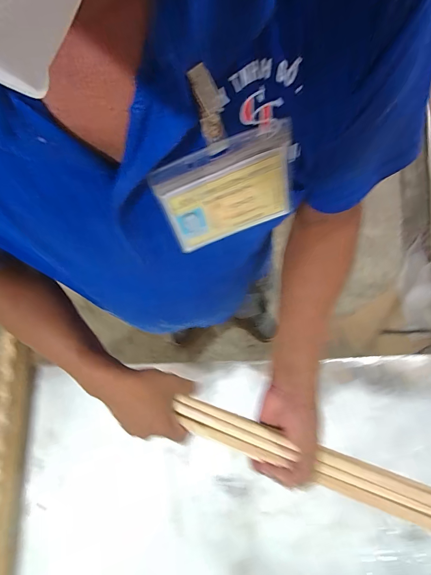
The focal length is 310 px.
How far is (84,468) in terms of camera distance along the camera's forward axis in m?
0.624

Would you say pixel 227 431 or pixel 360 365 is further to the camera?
pixel 360 365

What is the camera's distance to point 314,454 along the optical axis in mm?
383

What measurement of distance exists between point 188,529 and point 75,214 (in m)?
0.620

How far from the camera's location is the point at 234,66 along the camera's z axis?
17.3 cm

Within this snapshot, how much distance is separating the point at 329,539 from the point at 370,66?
714mm

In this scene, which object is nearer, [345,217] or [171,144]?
[171,144]

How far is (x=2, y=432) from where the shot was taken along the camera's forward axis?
582 millimetres

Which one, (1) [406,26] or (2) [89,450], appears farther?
(2) [89,450]

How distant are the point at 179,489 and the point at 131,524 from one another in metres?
0.111

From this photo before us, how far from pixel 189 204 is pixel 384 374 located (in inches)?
23.79

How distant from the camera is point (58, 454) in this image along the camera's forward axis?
2.050 ft

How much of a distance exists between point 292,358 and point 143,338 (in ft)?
3.604

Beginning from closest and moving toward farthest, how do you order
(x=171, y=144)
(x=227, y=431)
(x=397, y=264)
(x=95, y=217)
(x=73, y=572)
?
(x=171, y=144)
(x=95, y=217)
(x=227, y=431)
(x=73, y=572)
(x=397, y=264)

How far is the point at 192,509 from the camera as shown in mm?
588

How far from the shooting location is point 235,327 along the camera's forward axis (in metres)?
1.485

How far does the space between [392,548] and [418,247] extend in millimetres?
1243

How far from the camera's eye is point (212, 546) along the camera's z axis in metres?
0.580

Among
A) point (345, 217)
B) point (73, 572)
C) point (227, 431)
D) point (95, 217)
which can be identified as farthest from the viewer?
point (73, 572)

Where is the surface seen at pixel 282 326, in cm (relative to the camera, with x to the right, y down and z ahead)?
(9.0, 5.3, 42.5)

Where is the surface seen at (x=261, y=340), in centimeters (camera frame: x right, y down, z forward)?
(20.0, 23.3, 137.9)

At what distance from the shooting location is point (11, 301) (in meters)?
0.374

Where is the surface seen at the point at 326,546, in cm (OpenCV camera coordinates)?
(20.1, 47.1, 57.1)
